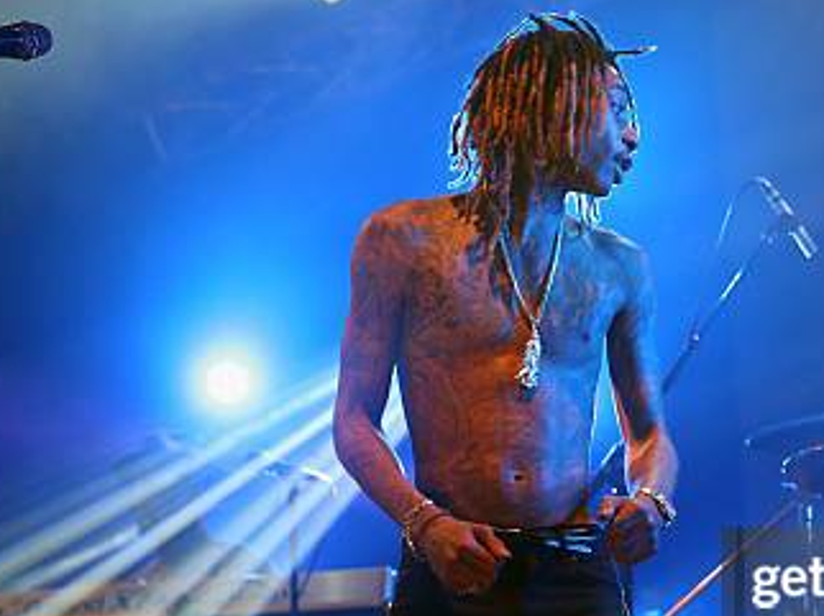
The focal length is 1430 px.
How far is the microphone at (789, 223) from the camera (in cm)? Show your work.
Edges: (755, 177), (813, 258)
Physical size parallel to the image plane ≈ 35.4 cm
Size in pixels = √((813 − 755)² + (258 − 177)²) = 100 px
Distance from the camera = focal length × physical size / size in pixels = 1430 × 35.4 / 100 = 506.2 cm
